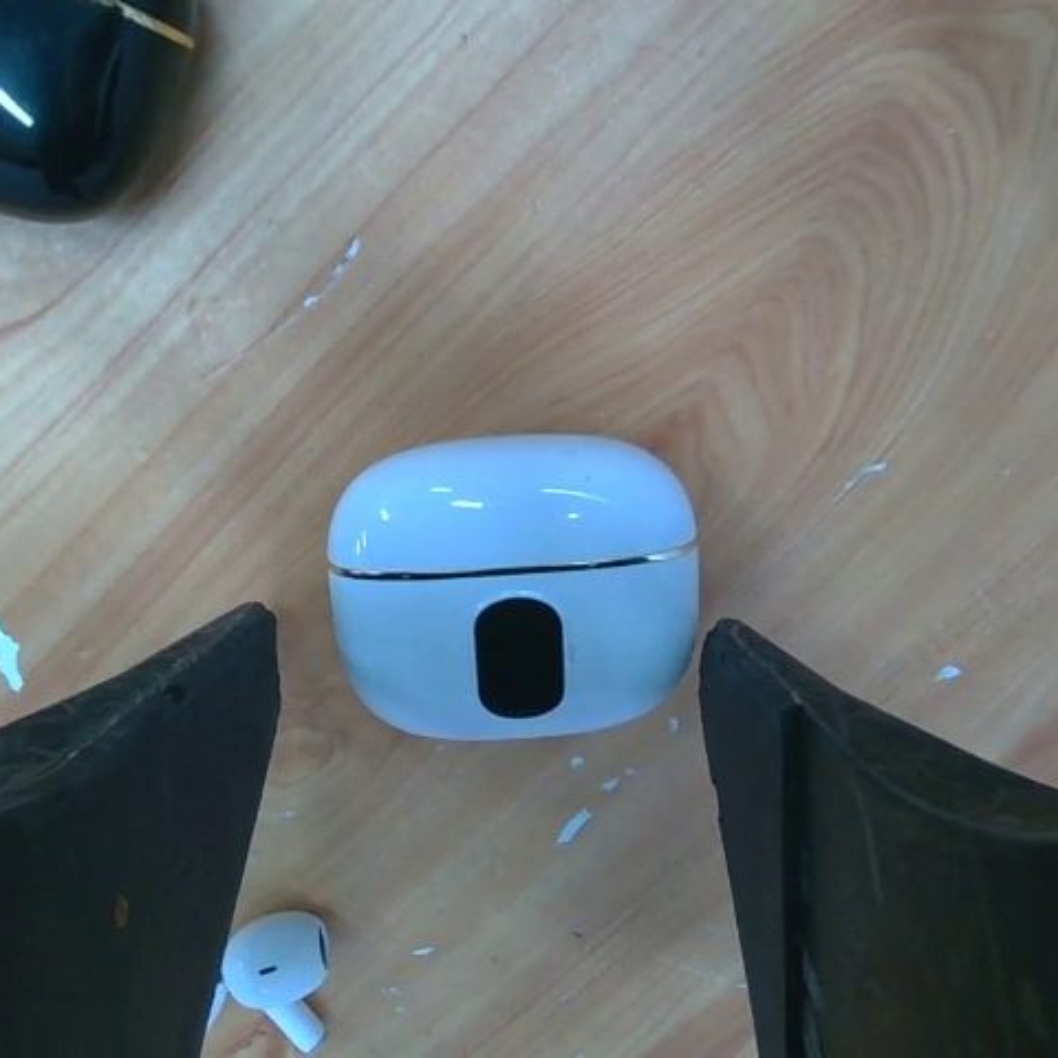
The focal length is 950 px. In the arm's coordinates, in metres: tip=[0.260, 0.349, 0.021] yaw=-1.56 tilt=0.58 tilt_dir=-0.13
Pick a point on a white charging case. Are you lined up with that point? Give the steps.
White charging case: pixel (510, 545)
Where the gripper would land: (486, 637)
Offset right in the picture ≈ 0.003 m
Offset up in the picture ≈ 0.021 m
Picture right, in the arm's axes = (cos(yaw), sin(yaw)) = (cos(-1.56), sin(-1.56)) = (0.011, -1.000)
Picture up, in the arm's axes = (-sin(yaw), cos(yaw)) = (1.000, 0.011)
Move = offset right × picture right + offset up × picture up = 0.003 × (0.011, -1.000) + 0.021 × (1.000, 0.011) = (0.021, -0.003) m
Target = tip + move = (0.260, 0.349) + (0.021, -0.003) = (0.281, 0.346) m
Length of the move = √(0.021² + (-0.003)²) = 0.021 m
Lined up (within 0.02 m)? 0.021 ≥ 0.02, so no
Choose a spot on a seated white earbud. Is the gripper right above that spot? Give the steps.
Seated white earbud: pixel (276, 957)
Where the gripper would land: (486, 637)
Offset right in the picture ≈ -0.038 m
Offset up in the picture ≈ -0.058 m
Picture right, in the arm's axes = (cos(yaw), sin(yaw)) = (cos(-1.56), sin(-1.56)) = (0.011, -1.000)
Picture up, in the arm's axes = (-sin(yaw), cos(yaw)) = (1.000, 0.011)
Move = offset right × picture right + offset up × picture up = -0.038 × (0.011, -1.000) + (-0.058) × (1.000, 0.011) = (-0.058, 0.037) m
Target = tip + move = (0.260, 0.349) + (-0.058, 0.037) = (0.202, 0.386) m
Length of the move = √((-0.058)² + 0.037²) = 0.069 m
Lined up (within 0.02 m)? 0.069 ≥ 0.02, so no
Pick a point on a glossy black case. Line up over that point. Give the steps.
Glossy black case: pixel (5, 98)
Where the gripper would land: (486, 637)
Offset right in the picture ≈ -0.055 m
Offset up in the picture ≈ 0.078 m
Picture right, in the arm's axes = (cos(yaw), sin(yaw)) = (cos(-1.56), sin(-1.56)) = (0.011, -1.000)
Picture up, in the arm's axes = (-sin(yaw), cos(yaw)) = (1.000, 0.011)
Move = offset right × picture right + offset up × picture up = -0.055 × (0.011, -1.000) + 0.078 × (1.000, 0.011) = (0.077, 0.056) m
Target = tip + move = (0.260, 0.349) + (0.077, 0.056) = (0.337, 0.405) m
Length of the move = √(0.077² + 0.056²) = 0.095 m
Lined up before moving (within 0.02 m)? 0.095 ≥ 0.02, so no
